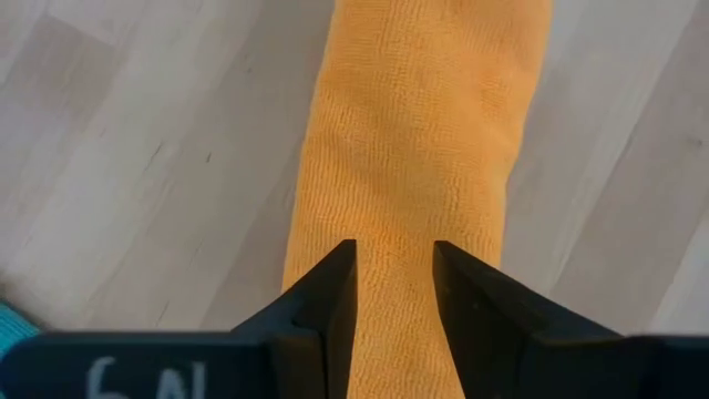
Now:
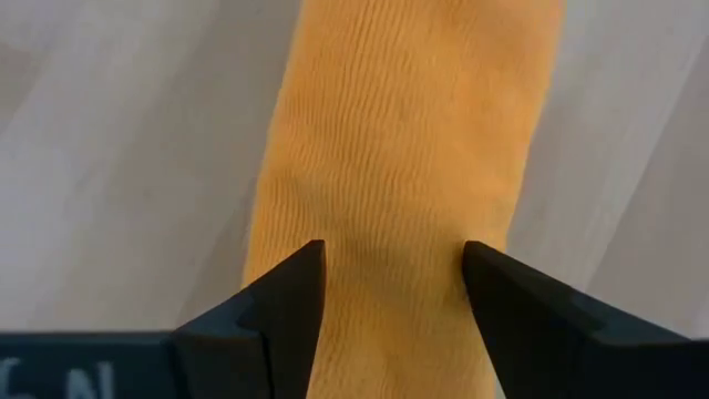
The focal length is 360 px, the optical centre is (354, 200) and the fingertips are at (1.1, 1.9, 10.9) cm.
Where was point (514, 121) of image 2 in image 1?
[514, 90]
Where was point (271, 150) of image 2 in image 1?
[315, 118]
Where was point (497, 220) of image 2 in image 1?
[501, 168]
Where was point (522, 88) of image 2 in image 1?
[520, 62]
